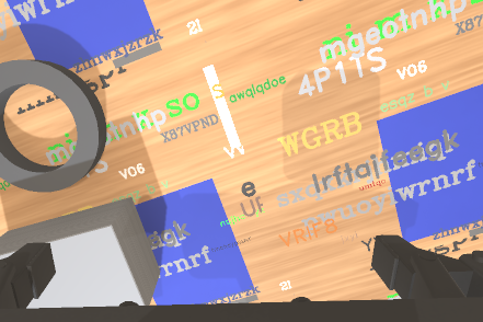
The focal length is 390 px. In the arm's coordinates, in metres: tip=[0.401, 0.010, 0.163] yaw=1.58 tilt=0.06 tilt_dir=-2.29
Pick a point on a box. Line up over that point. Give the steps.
Box: pixel (88, 256)
Going straight down, the gripper lands at: (222, 132)
Error right in the picture ≈ -0.113 m
Error up in the picture ≈ -0.090 m
Picture right, in the arm's axes = (cos(yaw), sin(yaw)) = (cos(1.58), sin(1.58)) = (-0.009, 1.000)
Picture up, in the arm's axes = (-sin(yaw), cos(yaw)) = (-1.000, -0.009)
Move = error right · picture right + error up · picture up = -0.113 · (-0.009, 1.000) + (-0.090) · (-1.000, -0.009) = (0.091, -0.112) m
Goal = tip + move = (0.401, 0.010) + (0.091, -0.112) = (0.492, -0.102) m
Length of the move = √(0.091² + (-0.112)²) = 0.144 m
Lined up before moving (within 0.02 m)? 0.144 ≥ 0.02, so no
